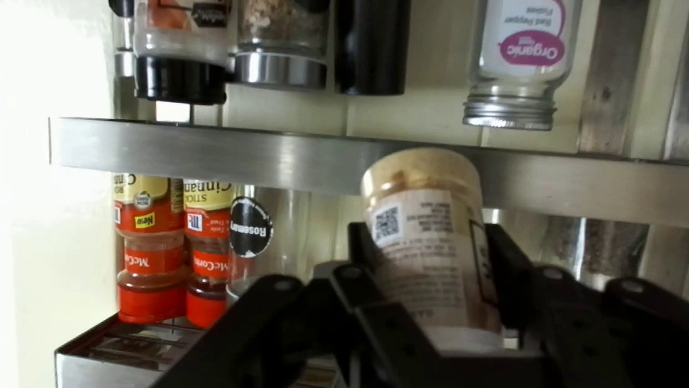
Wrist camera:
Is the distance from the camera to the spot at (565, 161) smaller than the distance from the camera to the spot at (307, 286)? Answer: No.
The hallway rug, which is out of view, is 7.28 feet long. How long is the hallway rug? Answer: 7.28 feet
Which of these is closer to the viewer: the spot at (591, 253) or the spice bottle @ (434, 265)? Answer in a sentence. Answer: Depth-wise, of the spot at (591, 253) and the spice bottle @ (434, 265), the nearer is the spice bottle @ (434, 265).
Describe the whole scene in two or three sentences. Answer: A black gripper holds a container with a printed label in front of a rack of spices. The rack has metal rails and holds several jars and bottles, which appear upside down in the image. Some have red caps, and the wall at the left is pale.
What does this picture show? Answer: It shows a gripper holding a labelled container in front of a spice rack, with the view upside down.
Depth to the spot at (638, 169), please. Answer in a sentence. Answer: Looking through the camera, the spot at (638, 169) is about 0.180 m away.
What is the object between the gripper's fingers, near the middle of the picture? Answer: It is a container with a tan end and a pale printed label that has a square code on it.
